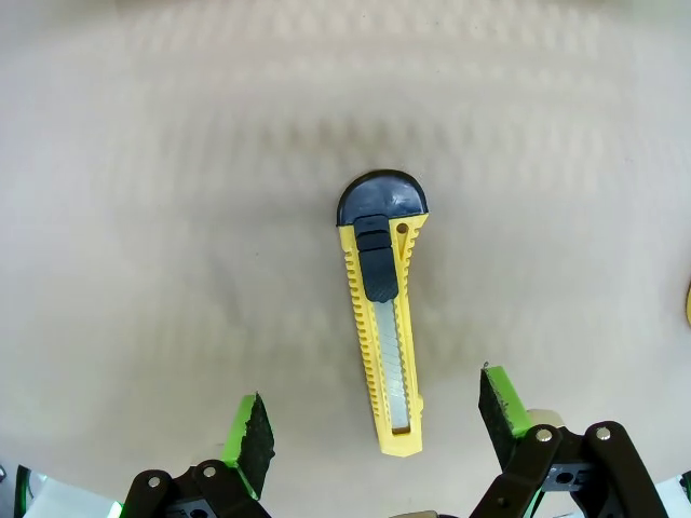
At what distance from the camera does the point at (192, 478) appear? 0.09 m
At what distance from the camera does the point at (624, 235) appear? 0.16 m
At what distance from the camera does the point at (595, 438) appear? 0.08 m
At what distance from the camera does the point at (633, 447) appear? 0.07 m
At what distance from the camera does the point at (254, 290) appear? 0.18 m
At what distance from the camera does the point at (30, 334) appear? 0.19 m
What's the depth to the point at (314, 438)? 0.20 m
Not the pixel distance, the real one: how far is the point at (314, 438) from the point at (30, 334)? 0.19 m
